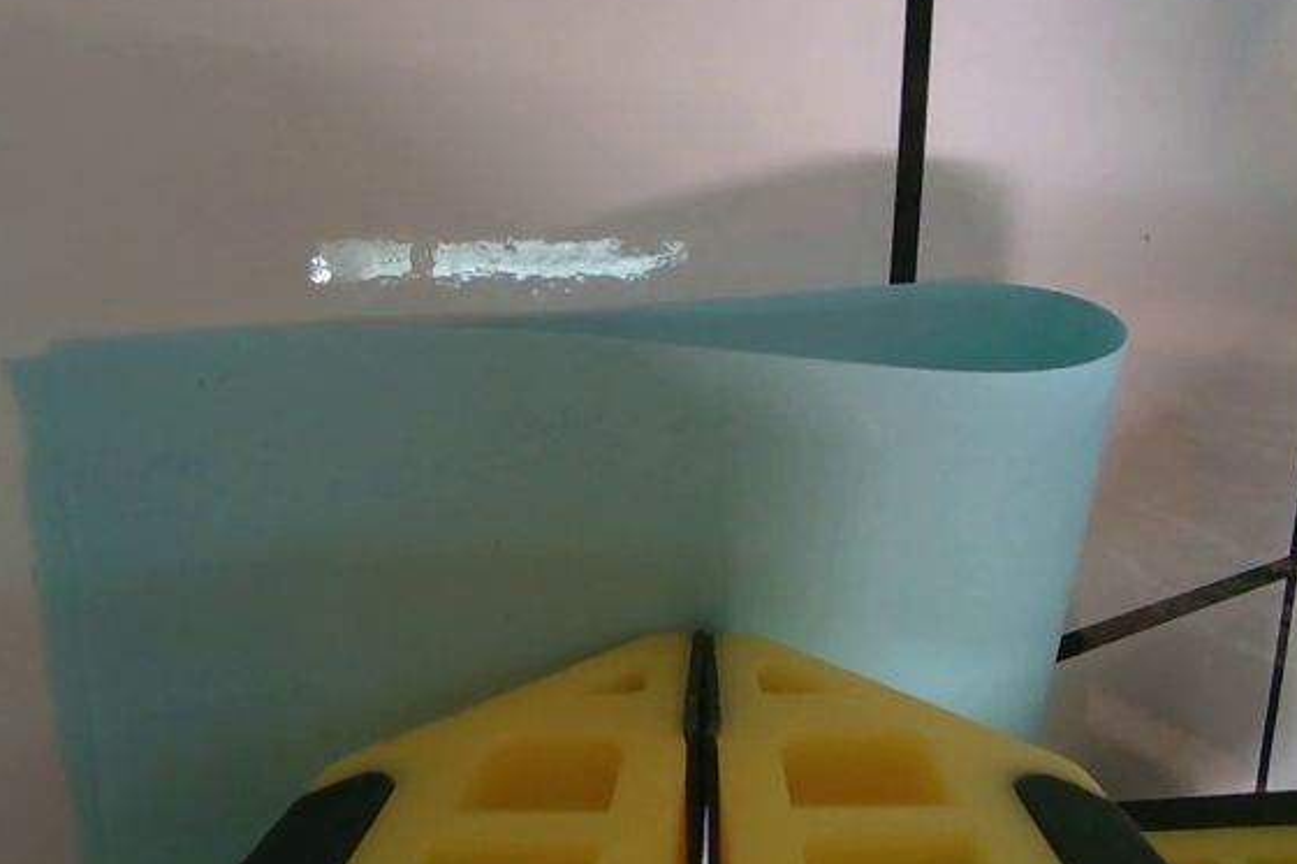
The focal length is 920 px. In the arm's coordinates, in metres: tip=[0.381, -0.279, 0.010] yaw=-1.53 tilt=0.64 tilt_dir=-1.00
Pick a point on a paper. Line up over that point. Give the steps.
Paper: at (533, 476)
Going straight down, the gripper lands at: (693, 666)
Gap right in the image ≈ -0.018 m
Gap up in the image ≈ 0.024 m
Image right, in the arm's axes = (cos(yaw), sin(yaw)) = (cos(-1.53), sin(-1.53)) = (0.041, -0.999)
Image up, in the arm's axes = (-sin(yaw), cos(yaw)) = (0.999, 0.041)
Move = gap right × image right + gap up × image up = -0.018 × (0.041, -0.999) + 0.024 × (0.999, 0.041) = (0.023, 0.019) m
Target = tip + move = (0.381, -0.279) + (0.023, 0.019) = (0.404, -0.260) m
Distance to move = √(0.023² + 0.019²) = 0.030 m
Lined up before moving (within 0.02 m)? 0.030 ≥ 0.02, so no
